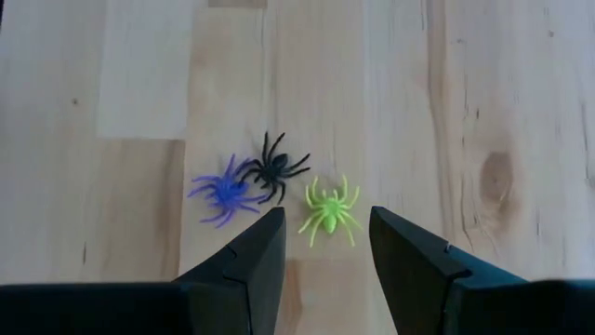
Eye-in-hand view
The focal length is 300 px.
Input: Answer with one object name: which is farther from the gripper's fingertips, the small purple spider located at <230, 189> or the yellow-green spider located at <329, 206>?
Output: small purple spider
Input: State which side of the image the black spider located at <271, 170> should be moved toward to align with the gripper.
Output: right
